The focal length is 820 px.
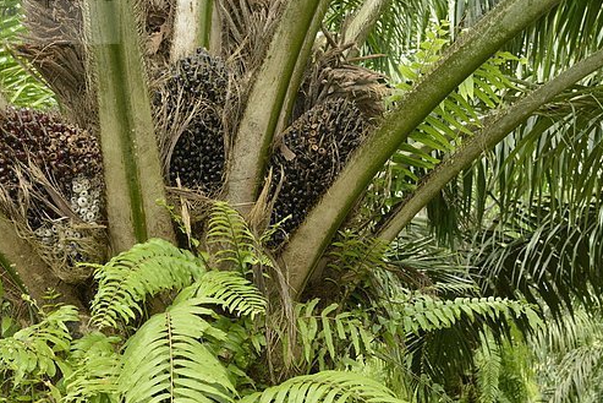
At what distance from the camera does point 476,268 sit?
13.5 feet

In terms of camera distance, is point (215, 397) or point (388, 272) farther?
point (388, 272)

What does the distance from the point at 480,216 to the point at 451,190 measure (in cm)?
16

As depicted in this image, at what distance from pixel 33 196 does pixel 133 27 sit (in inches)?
19.4

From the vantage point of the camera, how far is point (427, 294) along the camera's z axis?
2.33 metres

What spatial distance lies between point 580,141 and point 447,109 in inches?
33.2

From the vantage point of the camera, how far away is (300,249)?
6.62ft

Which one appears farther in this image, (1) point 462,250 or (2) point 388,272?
(1) point 462,250

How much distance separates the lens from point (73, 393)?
1.52 m

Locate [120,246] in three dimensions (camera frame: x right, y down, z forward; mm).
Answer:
(-430, 108, 1940)

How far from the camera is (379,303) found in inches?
86.7

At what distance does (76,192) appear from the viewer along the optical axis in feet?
6.46

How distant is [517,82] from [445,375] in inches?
85.3

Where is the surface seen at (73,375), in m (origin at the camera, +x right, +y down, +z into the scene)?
(-0.45, 0.34, 1.61)

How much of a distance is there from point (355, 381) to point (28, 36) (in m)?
1.29

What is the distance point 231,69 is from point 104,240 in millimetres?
603

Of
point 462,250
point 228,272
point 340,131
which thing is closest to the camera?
point 228,272

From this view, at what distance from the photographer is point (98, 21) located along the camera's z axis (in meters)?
1.75

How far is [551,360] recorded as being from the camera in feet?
34.0

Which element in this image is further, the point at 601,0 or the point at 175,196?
the point at 601,0

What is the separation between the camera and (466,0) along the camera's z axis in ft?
10.8

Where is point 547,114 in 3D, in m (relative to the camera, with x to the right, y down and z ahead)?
(0.73, -0.26, 2.43)

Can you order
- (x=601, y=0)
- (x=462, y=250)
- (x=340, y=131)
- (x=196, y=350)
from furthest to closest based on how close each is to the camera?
(x=462, y=250) > (x=601, y=0) > (x=340, y=131) > (x=196, y=350)
